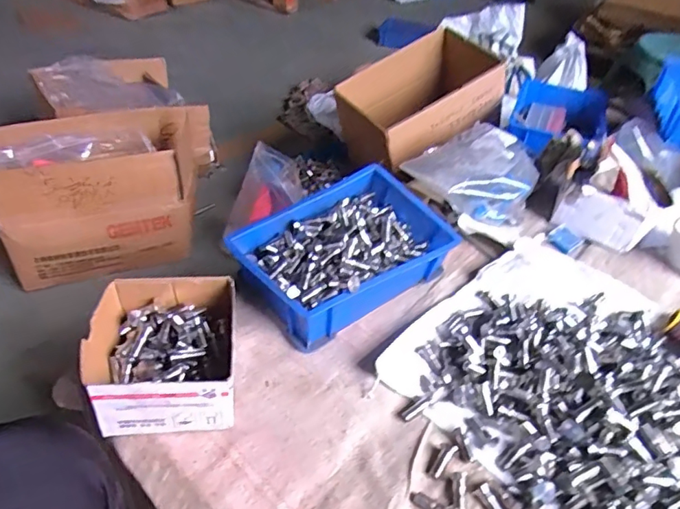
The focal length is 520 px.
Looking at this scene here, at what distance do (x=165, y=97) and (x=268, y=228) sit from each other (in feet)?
2.656

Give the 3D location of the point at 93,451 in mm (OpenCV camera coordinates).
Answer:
(-199, 159, 419)

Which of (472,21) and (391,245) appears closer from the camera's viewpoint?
(391,245)

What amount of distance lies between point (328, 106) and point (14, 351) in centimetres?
117.2

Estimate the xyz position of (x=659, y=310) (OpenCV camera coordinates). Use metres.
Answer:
(0.434, 0.076, 0.707)

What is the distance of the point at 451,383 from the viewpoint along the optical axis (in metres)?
0.599

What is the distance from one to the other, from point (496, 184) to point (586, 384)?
0.349 m

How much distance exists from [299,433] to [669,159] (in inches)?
31.15

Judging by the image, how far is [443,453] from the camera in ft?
1.733

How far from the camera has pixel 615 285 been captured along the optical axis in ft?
2.441

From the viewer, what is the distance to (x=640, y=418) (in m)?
0.538

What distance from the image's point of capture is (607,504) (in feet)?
1.588

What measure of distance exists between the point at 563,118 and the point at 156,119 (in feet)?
3.085

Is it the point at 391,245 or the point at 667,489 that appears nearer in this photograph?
the point at 667,489

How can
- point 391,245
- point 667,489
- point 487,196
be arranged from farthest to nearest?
point 487,196
point 391,245
point 667,489

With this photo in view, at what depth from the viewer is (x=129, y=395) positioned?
1.581 ft

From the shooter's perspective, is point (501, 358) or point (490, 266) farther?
point (490, 266)

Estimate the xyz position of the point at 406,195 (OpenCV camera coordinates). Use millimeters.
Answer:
(95, -83, 737)

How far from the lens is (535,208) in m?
0.945

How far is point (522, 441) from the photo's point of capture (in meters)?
0.546

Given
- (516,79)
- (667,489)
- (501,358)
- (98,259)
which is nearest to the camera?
(667,489)

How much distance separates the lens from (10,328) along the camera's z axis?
1064 mm

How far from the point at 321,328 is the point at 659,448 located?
37.1cm
